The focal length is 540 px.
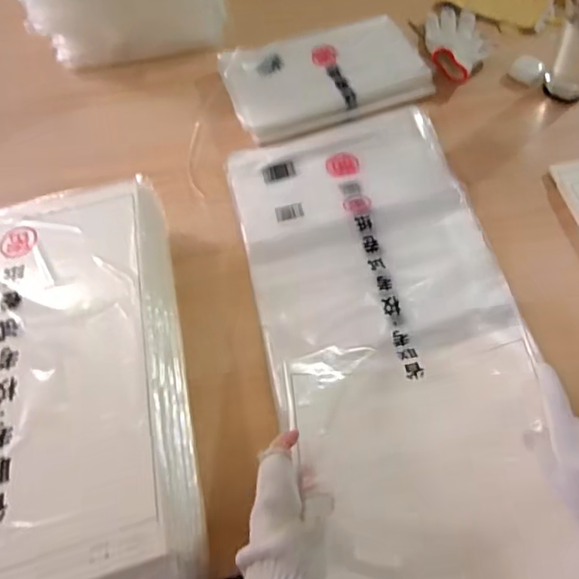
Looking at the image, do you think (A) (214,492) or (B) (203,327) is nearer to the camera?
(A) (214,492)

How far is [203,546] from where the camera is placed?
0.519 metres

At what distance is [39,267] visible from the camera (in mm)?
606

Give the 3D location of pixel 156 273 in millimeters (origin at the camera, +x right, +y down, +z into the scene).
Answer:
(-139, -23, 612)

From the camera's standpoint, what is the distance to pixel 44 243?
2.037 ft

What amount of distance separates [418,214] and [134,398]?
1.259 feet

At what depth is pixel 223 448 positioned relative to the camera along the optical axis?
0.589 m

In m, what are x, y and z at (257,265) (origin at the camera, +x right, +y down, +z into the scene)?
(-0.034, -0.033, 0.663)

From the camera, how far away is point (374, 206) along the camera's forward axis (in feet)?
2.221

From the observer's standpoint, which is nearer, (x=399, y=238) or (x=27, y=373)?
(x=27, y=373)

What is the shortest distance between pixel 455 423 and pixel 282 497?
19.1 cm

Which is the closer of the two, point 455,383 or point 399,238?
point 455,383

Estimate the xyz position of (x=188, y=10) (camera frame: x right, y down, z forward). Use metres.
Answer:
(-0.158, -0.443, 0.822)

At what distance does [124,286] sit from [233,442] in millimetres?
193

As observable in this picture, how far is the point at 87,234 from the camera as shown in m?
0.620

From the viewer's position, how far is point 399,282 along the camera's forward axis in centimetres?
64.4

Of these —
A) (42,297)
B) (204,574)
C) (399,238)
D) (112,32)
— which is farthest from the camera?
(112,32)

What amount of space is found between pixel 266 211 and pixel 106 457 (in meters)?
0.341

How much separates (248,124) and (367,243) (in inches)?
10.64

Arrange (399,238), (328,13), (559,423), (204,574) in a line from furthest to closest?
(328,13) → (399,238) → (204,574) → (559,423)

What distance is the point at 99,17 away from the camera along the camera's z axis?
2.757ft

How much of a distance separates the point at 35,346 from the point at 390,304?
35.5 centimetres

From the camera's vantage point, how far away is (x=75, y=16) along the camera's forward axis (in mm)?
837
